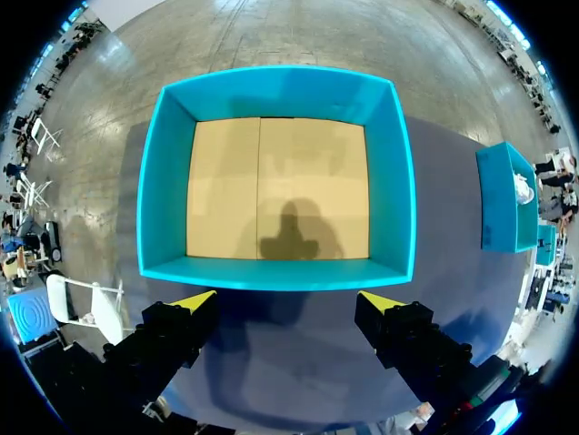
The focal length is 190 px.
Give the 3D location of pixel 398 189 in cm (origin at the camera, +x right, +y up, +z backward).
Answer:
(15.4, 4.0, -23.9)

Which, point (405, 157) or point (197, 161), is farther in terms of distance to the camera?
point (197, 161)

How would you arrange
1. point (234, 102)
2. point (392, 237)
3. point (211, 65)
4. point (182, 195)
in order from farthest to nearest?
1. point (211, 65)
2. point (182, 195)
3. point (234, 102)
4. point (392, 237)

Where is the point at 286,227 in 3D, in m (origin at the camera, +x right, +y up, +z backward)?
(-0.005, -0.019, -0.343)

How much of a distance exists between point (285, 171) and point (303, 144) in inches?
2.52

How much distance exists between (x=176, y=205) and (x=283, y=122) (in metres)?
0.256

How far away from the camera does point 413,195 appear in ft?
0.690

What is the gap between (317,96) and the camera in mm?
277

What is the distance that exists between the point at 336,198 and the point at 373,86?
0.211 metres

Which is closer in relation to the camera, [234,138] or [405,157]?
[405,157]

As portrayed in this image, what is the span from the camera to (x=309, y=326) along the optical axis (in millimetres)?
340

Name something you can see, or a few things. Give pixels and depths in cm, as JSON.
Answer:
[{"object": "box", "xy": [272, 271], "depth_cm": 26.0}]

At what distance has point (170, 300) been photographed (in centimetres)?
33.9

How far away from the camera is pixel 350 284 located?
0.206 m

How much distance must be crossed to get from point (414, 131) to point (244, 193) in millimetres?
413

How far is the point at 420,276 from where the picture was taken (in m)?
0.346

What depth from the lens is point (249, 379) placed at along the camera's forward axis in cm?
33.5

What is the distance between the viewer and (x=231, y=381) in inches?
13.13
